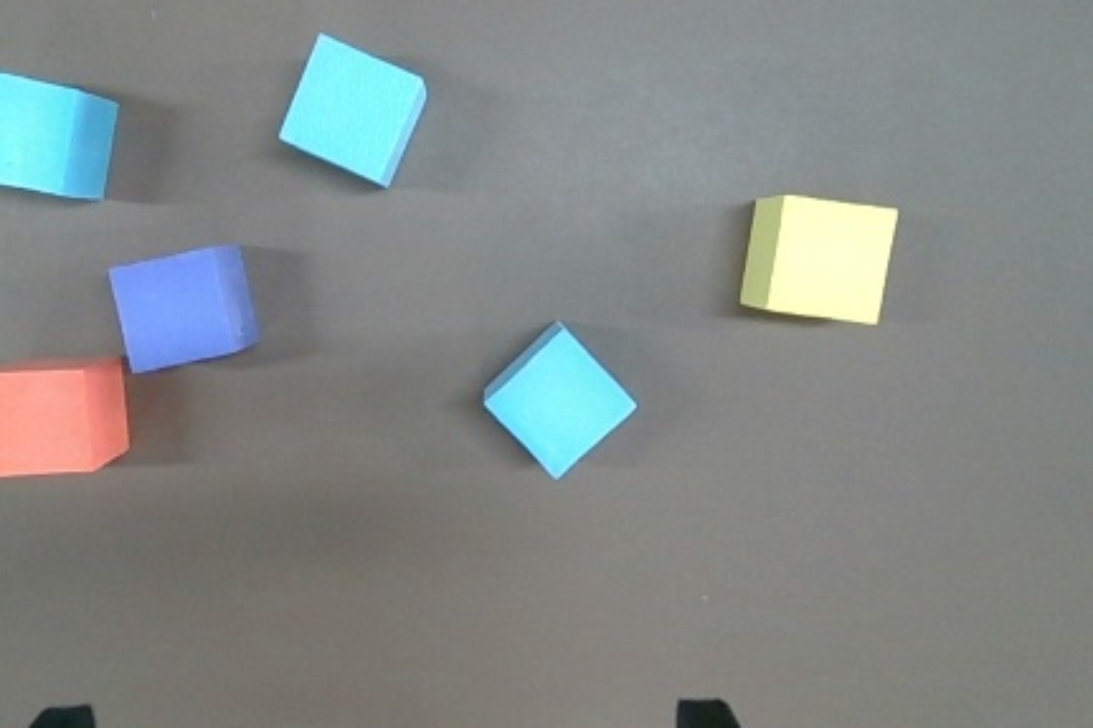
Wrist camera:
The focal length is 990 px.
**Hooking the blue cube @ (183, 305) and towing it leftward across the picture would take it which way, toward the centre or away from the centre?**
away from the centre

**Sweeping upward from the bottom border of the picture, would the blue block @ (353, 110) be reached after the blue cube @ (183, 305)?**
yes

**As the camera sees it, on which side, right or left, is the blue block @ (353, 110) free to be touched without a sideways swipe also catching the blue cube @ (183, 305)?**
right

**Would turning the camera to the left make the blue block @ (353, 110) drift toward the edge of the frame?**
no

